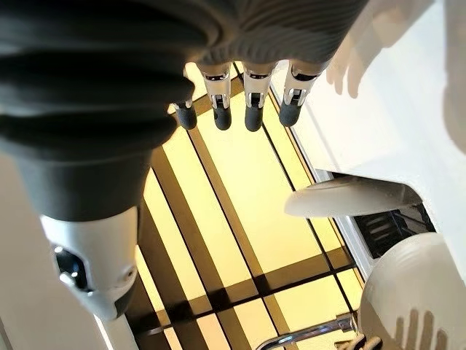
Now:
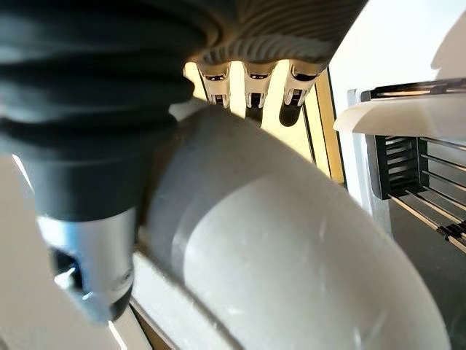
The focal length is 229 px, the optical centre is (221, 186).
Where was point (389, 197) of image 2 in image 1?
[379, 255]
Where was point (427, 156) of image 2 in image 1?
[400, 215]
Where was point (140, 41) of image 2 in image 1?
on the gripper
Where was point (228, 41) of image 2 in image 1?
on the gripper
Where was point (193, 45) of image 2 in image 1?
on the gripper
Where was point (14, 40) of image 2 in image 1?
on the gripper
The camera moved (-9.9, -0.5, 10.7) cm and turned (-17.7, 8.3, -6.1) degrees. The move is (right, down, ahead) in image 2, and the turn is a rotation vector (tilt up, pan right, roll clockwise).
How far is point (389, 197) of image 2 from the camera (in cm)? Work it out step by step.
In image 1: (379, 255)
Lens distortion: small
Without the rotation = (379, 255) rotated by (17.7, -8.3, 6.1) degrees = (324, 192)
Parallax in x = 324 - 389 = -65 px
Pixels from centre = 324 - 221 = 103 px
Depth = (focal length * move right - pixels from centre * move ahead) / parallax = (229 * (-9.9) - 103 * 10.7) / (-65) = (-2267.1 - 1102.1) / (-65) = -3369.2 / (-65) = 51.8 cm
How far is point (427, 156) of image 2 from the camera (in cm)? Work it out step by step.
In image 1: (400, 215)
Lens distortion: small
Without the rotation = (400, 215) rotated by (17.7, -8.3, 6.1) degrees = (351, 160)
Parallax in x = 351 - 427 = -76 px
Pixels from centre = 351 - 221 = 130 px
Depth = (focal length * move right - pixels from centre * move ahead) / parallax = (229 * (-9.9) - 130 * 10.7) / (-76) = (-2267.1 - 1391) / (-76) = -3658.1 / (-76) = 48.1 cm
